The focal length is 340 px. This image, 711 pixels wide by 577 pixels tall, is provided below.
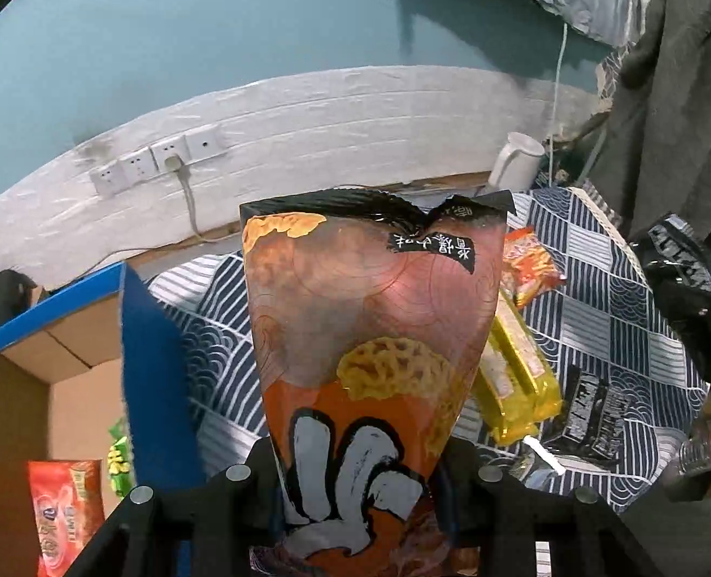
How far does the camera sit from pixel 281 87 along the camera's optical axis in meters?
0.633

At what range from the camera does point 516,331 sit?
0.290 m

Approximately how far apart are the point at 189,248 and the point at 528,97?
1.122 m

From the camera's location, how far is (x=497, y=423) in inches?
9.90

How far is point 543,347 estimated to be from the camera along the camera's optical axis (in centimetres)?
31.9

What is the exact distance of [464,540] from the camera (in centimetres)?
5.7

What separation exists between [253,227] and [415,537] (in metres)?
0.100

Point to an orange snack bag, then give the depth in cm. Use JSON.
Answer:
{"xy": [364, 371], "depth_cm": 7.6}

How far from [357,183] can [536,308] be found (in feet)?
2.288

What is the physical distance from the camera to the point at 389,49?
24.76 inches

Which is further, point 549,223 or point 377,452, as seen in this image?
point 549,223

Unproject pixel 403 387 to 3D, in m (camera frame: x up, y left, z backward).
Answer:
(-0.023, -0.011, -0.076)

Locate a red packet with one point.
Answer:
[65, 512]

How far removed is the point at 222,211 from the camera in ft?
2.755

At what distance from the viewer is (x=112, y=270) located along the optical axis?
0.680 ft

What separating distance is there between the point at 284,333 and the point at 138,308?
0.193m

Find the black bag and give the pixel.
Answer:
[685, 268]

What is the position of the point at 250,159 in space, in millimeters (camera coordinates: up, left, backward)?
(323, 257, -751)

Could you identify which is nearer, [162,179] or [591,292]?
[591,292]

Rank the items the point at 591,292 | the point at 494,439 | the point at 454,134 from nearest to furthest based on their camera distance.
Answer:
the point at 494,439 < the point at 591,292 < the point at 454,134
